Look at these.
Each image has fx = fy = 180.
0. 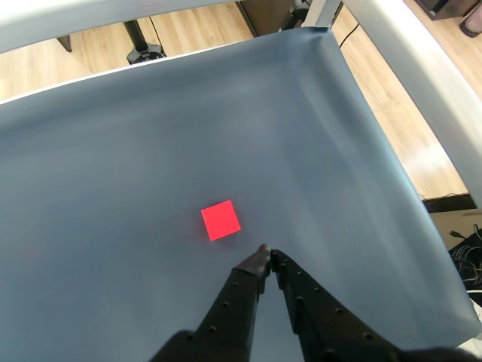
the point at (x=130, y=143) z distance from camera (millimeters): 194
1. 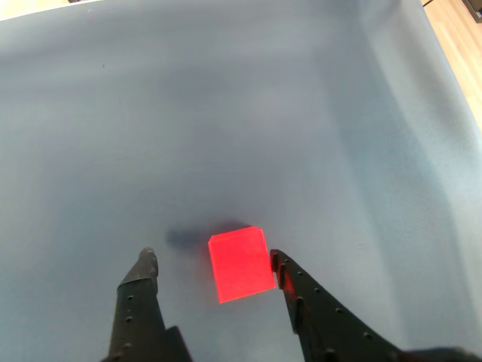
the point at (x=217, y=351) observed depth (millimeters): 142
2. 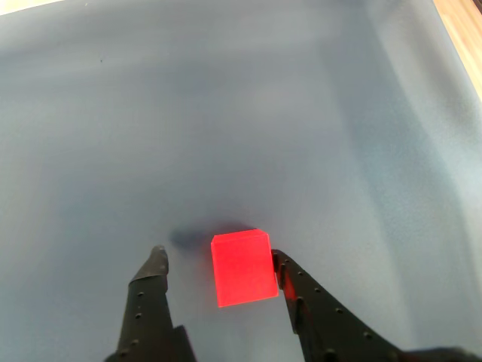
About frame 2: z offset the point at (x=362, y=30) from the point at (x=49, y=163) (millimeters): 31
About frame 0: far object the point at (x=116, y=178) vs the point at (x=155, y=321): point at (x=116, y=178)
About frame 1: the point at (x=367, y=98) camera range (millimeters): 185
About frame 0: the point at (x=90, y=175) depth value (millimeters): 186
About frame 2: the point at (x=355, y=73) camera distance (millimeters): 177
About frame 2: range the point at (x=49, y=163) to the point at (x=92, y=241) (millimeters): 75
